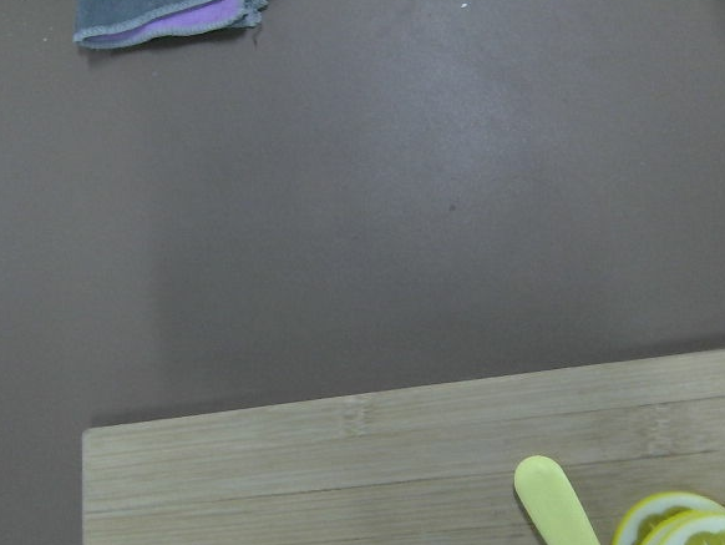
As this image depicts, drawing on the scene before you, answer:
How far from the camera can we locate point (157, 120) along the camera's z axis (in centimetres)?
35.0

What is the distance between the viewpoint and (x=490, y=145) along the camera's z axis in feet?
1.04

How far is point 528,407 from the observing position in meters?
0.27

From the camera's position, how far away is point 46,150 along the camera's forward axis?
1.168ft

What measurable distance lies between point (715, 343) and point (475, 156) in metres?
0.15

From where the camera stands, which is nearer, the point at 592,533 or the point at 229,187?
the point at 592,533

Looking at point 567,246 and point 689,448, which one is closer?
point 689,448

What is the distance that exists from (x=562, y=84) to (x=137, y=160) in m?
0.25

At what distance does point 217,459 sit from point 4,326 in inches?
6.26

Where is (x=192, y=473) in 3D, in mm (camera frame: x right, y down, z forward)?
(-84, 99, 282)

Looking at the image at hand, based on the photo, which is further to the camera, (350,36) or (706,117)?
(350,36)

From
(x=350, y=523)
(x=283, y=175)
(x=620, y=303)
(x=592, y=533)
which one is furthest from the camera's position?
(x=283, y=175)

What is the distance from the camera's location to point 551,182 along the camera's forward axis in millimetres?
308

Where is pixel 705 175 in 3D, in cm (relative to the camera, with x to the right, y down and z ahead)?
(17.5, -5.0, 29.8)

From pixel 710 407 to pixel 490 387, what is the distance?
0.313ft

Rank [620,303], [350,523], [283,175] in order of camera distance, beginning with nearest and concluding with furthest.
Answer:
[350,523]
[620,303]
[283,175]

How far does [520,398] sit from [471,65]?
18.7 centimetres

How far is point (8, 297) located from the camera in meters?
0.34

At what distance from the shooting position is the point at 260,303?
31.5 cm

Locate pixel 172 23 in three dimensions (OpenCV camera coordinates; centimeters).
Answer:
(-11.7, -15.4, 35.6)

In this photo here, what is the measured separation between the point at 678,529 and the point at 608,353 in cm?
8.2

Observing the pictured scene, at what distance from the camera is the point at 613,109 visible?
12.29 inches

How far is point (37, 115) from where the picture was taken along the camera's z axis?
36.3cm
